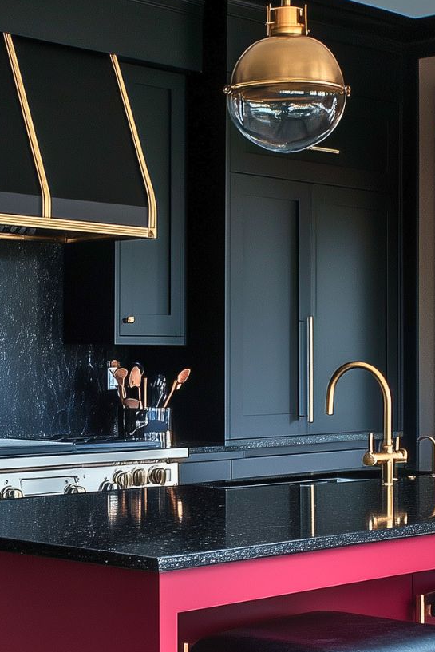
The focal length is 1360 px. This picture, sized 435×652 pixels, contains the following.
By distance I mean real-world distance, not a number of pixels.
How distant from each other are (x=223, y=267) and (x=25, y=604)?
9.60ft

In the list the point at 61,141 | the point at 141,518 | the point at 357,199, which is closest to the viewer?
the point at 141,518

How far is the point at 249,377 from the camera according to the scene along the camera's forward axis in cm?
548

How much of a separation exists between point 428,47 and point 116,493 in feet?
10.7

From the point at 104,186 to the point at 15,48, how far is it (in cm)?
58

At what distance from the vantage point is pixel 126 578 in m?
2.39

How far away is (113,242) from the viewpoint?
528cm

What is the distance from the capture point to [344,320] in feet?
19.2

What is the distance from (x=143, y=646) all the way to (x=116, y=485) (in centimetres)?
248

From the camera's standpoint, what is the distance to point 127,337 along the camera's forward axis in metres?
5.28

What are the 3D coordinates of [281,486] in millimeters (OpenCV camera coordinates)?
(173, 436, 3679)

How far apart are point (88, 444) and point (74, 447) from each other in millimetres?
133

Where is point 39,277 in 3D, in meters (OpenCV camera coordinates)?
(-0.70, -0.19, 5.43)

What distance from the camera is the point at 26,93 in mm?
4926

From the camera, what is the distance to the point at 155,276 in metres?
5.39

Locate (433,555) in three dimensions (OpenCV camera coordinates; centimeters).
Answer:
(46, 49, 288)

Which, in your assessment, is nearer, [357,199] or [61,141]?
[61,141]

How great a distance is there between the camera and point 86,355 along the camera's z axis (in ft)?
18.3

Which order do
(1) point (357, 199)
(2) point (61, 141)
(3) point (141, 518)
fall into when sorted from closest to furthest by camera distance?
1. (3) point (141, 518)
2. (2) point (61, 141)
3. (1) point (357, 199)

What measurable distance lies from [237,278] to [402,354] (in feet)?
3.42

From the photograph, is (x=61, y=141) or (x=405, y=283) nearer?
(x=61, y=141)

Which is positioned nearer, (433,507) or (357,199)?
(433,507)

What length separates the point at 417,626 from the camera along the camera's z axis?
275 cm
